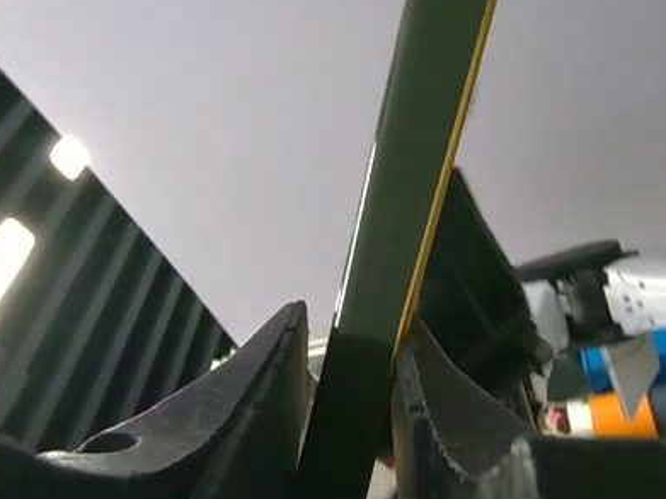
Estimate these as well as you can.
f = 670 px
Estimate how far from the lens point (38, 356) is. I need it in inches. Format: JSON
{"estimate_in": 98.3}
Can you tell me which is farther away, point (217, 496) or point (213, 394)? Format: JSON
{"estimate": "point (213, 394)"}
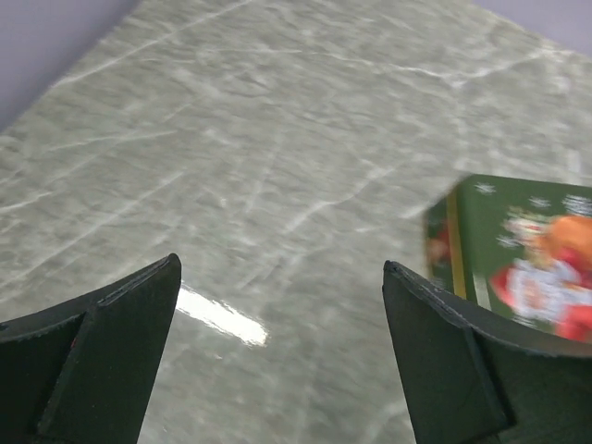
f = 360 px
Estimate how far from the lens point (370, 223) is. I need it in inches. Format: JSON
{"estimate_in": 11.7}
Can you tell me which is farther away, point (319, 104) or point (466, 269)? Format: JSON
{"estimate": "point (319, 104)"}
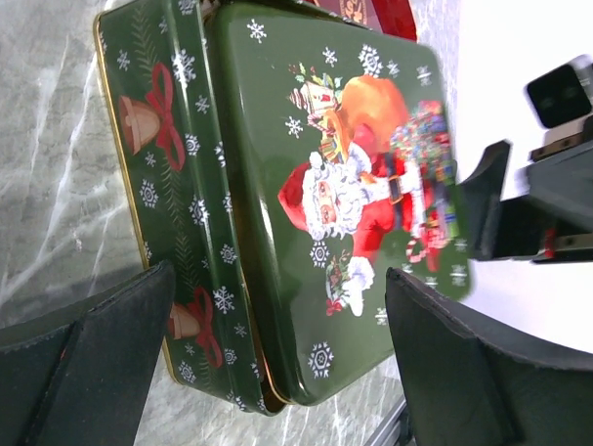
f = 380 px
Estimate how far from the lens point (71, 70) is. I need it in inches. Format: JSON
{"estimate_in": 5.4}
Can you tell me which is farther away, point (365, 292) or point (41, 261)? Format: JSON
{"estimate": "point (365, 292)"}
